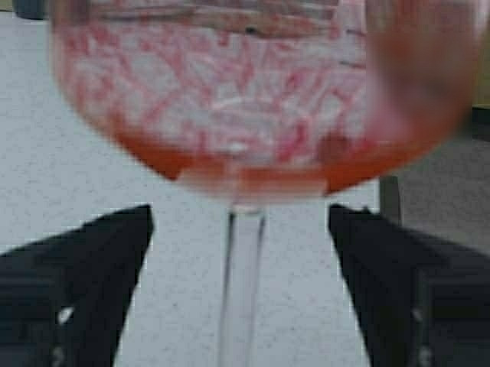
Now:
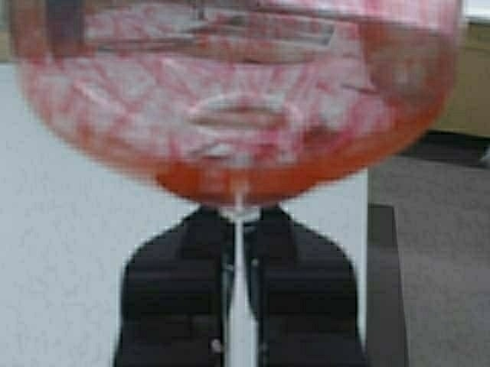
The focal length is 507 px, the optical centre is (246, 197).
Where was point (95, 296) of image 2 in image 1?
[79, 209]
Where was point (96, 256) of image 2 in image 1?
[82, 173]
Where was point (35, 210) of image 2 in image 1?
[17, 131]
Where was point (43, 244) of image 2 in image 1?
[23, 161]
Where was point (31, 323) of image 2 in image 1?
[5, 234]
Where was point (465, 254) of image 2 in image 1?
[470, 224]
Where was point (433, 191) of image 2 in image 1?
[438, 162]
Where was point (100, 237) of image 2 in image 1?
[87, 156]
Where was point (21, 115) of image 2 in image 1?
[8, 49]
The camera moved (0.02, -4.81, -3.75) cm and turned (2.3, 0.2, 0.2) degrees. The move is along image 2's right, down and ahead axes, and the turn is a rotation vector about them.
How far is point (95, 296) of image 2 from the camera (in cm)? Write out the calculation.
Same point in image 1: (79, 209)
Lens distortion: small
Without the rotation = (79, 209) rotated by (-2.3, -0.2, -0.2) degrees = (77, 230)
Shift in y = 230 - 296 = -66 px
Pixels from centre = 230 - 197 = 33 px
Depth = (focal length * move down - pixels from centre * move ahead) / shift = (507 * (-4.81) - 33 * (-3.75)) / (-66) = (-2438.67 - (-123.75)) / (-66) = -2314.92 / (-66) = 35.1 cm
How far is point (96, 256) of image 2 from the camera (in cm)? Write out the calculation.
Same point in image 1: (82, 173)
Lens distortion: small
Without the rotation = (82, 173) rotated by (-2.3, -0.2, -0.2) degrees = (80, 194)
Shift in y = 194 - 256 = -62 px
Pixels from centre = 194 - 197 = -3 px
Depth = (focal length * move down - pixels from centre * move ahead) / shift = (507 * (-4.81) - (-3) * (-3.75)) / (-62) = (-2438.67 - 11.25) / (-62) = -2449.92 / (-62) = 39.5 cm
